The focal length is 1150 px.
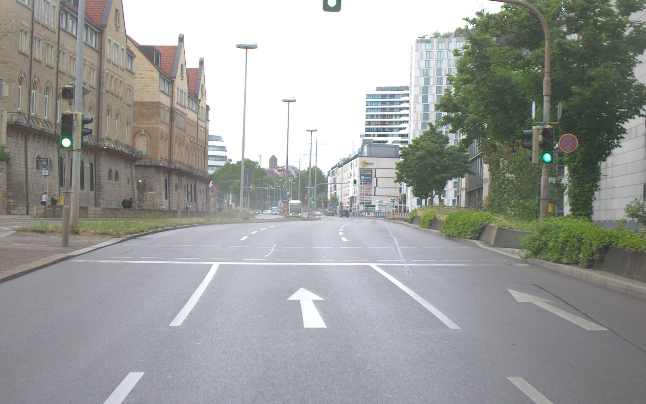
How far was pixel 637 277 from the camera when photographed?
56.7ft

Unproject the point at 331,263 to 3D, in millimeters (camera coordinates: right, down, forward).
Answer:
(204, 1263, 22321)

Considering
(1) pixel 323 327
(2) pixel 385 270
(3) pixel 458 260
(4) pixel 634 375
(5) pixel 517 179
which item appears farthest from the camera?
(5) pixel 517 179

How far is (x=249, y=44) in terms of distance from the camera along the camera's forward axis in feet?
256

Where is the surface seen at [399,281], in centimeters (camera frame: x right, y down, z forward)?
(124, 131, 1822)

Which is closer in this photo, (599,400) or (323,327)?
(599,400)

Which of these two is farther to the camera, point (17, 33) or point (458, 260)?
point (17, 33)

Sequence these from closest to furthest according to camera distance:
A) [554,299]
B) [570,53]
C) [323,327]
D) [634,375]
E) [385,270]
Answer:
[634,375] < [323,327] < [554,299] < [385,270] < [570,53]

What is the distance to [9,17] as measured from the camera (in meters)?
77.2

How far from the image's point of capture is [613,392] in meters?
8.65

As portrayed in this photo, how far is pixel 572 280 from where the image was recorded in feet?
60.5

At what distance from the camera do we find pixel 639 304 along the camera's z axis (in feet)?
49.2

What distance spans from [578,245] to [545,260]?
63.6 inches

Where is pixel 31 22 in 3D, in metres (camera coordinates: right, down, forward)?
(-19.71, -11.87, 78.45)

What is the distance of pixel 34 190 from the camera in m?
78.9

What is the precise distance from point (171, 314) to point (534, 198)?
29.2m

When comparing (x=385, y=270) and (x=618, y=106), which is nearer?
(x=385, y=270)

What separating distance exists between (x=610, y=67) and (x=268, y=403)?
84.2 feet

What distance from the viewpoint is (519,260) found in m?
23.5

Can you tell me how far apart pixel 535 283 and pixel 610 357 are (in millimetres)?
7821

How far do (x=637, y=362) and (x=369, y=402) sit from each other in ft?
9.89

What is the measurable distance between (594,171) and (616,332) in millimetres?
22770

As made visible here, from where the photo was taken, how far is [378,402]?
27.0 feet
